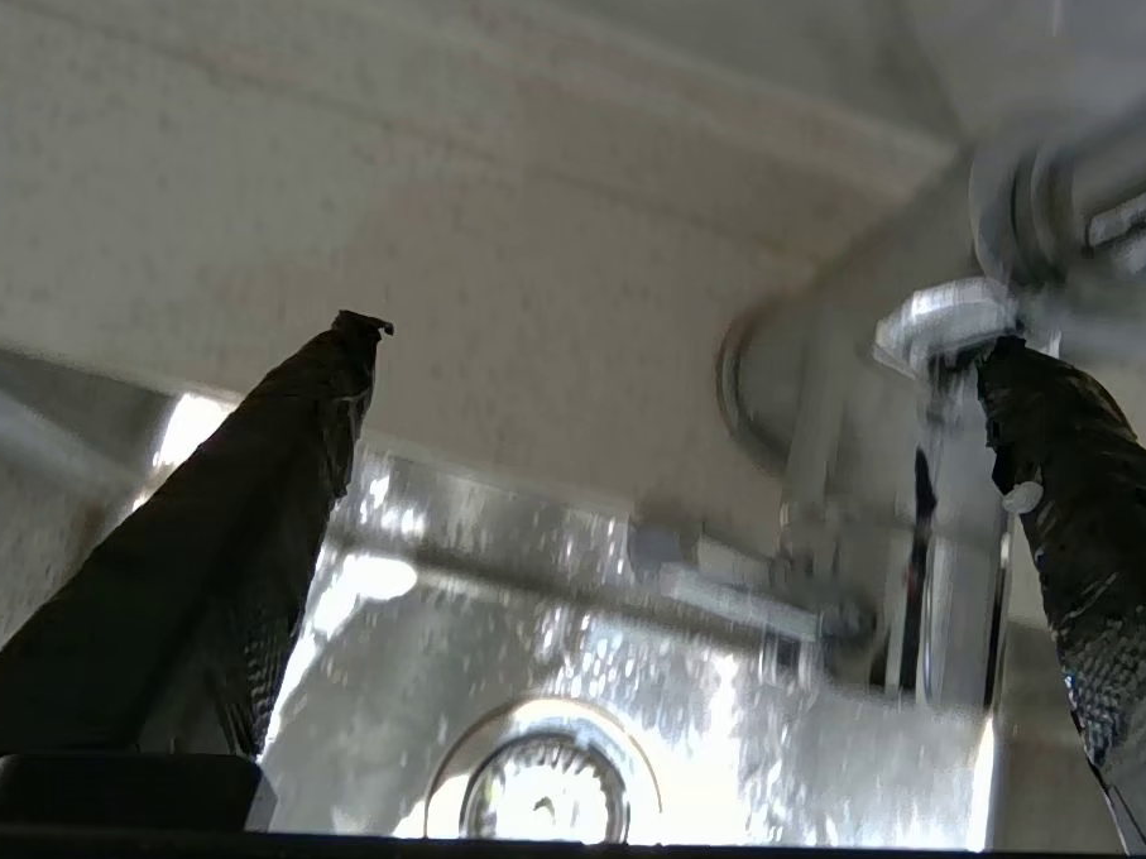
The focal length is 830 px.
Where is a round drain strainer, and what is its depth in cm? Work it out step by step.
Position in the image: (547, 785)
Opposite edges: (469, 784), (624, 790)
Size in the image = √((624 − 469)² + (790 − 784)²) = 155 px
Actual size ≈ 7.3 cm
Distance from the camera = focal length × actual size ÷ size in the image = 830 × 7.3 ÷ 155 = 39.1 cm
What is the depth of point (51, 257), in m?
0.198
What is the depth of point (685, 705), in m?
0.407
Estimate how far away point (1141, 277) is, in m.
0.126
